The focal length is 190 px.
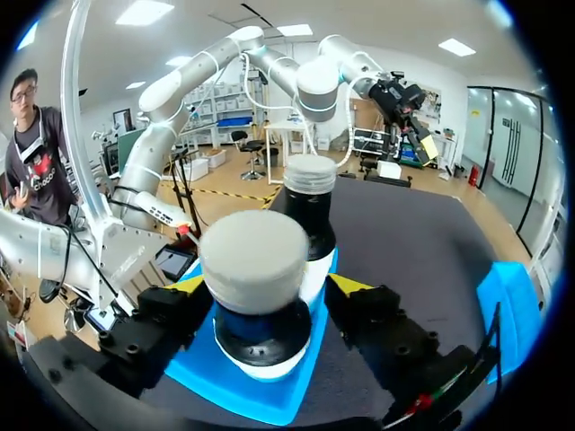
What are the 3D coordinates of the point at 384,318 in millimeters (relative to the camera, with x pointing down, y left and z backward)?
(47, -47, -63)

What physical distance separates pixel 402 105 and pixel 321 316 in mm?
378

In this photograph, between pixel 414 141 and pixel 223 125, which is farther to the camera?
pixel 223 125

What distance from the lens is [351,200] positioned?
494 mm

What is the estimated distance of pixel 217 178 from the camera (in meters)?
2.647

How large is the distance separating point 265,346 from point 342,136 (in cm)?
414.7

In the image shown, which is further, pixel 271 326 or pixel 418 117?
pixel 418 117

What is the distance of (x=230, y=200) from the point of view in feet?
6.748

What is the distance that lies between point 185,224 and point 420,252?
55.1 centimetres

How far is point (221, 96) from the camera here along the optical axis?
371.2cm

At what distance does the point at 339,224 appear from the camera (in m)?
0.410

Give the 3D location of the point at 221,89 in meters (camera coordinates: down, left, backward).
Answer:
(-2.811, 1.291, -3.636)

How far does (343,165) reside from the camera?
2931 millimetres

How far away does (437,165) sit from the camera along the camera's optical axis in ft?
9.761

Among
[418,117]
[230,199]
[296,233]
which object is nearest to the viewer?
[296,233]

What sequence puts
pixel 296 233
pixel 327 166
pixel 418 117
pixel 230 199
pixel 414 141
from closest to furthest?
1. pixel 296 233
2. pixel 327 166
3. pixel 414 141
4. pixel 230 199
5. pixel 418 117

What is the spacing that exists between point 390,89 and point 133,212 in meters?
0.640

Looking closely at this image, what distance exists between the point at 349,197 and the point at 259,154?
2.534 m

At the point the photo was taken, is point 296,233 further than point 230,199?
No

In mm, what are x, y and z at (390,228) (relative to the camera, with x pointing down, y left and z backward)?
(42, -261, -383)

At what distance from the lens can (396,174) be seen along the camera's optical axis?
2.068 meters

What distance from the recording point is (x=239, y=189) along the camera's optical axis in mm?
2279

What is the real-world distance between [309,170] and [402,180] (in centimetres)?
250.5
